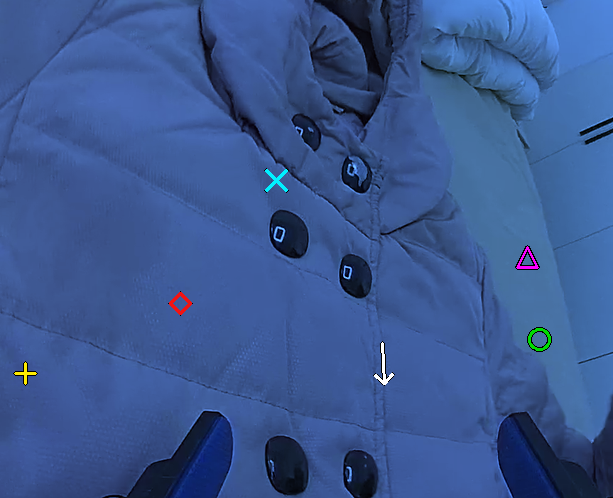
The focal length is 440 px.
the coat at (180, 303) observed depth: 6.6 inches
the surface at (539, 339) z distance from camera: 21.4 inches
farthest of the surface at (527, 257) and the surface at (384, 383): The surface at (527, 257)
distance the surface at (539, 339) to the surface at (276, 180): 18.9 inches
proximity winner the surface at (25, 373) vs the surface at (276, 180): The surface at (25, 373)
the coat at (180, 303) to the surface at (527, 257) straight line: 25.4 inches
